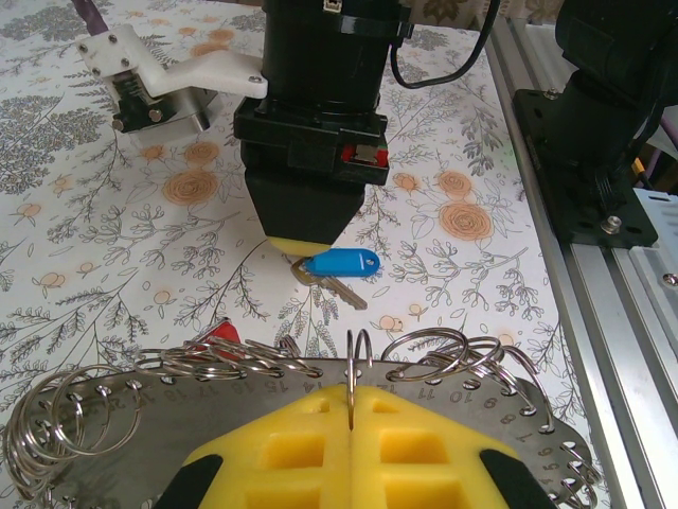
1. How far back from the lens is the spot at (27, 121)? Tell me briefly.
Around 13.4 inches.
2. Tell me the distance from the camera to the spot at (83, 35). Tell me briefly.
It's about 17.4 inches away.
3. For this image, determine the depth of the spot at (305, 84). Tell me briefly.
The spot at (305, 84) sits about 6.9 inches away.
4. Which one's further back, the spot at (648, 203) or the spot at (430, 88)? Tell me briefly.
It would be the spot at (430, 88).
